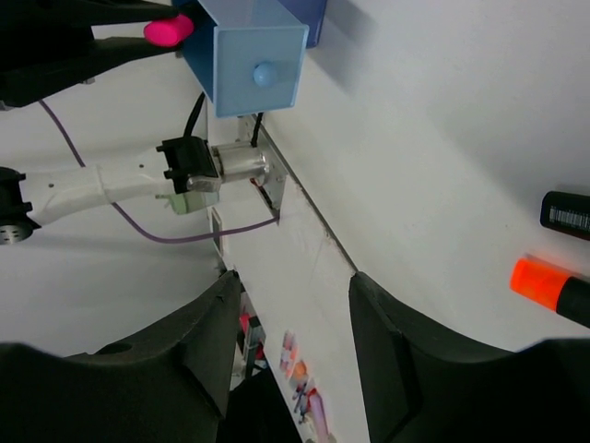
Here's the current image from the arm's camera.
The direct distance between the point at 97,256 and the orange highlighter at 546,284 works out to 124.3 centimeters.
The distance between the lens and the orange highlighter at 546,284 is 23.0 centimeters.
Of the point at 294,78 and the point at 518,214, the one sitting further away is the point at 294,78.
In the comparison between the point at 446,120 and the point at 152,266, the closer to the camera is the point at 446,120.
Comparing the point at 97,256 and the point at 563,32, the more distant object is the point at 97,256.
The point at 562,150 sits 21.5 centimeters from the camera.
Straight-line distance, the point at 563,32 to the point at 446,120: 9.3 centimeters.
